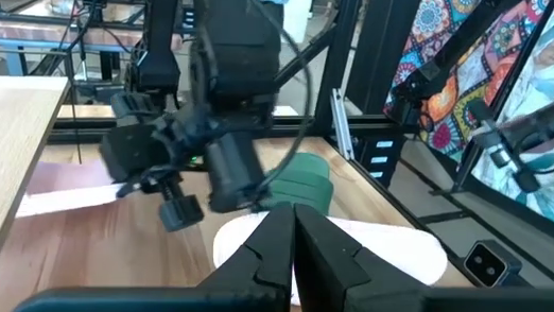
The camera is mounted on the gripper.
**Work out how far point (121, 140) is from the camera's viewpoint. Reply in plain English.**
About 33.6cm.

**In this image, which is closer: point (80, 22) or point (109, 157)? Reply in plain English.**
Point (109, 157) is nearer the lens.

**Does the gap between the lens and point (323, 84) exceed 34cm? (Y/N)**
Y

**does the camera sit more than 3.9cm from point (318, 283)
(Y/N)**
Y

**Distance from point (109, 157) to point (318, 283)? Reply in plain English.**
Around 31.1cm, point to point.

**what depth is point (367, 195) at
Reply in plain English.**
Depth: 58.2cm.

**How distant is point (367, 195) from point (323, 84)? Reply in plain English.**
That's roughly 26.5cm.

